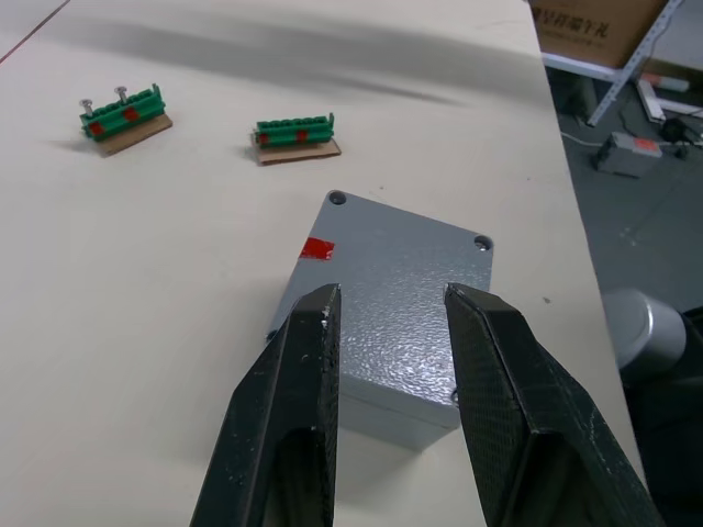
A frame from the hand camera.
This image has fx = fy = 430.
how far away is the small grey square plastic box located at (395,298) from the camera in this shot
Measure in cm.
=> ~14.4 cm
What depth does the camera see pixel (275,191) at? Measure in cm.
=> ~23.4 cm
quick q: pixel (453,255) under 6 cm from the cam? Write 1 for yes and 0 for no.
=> 0
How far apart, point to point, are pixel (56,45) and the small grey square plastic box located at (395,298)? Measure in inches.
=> ~11.4 in
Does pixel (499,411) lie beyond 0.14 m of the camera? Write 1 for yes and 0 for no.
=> 0
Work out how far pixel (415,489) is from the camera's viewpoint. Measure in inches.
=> ~6.2 in
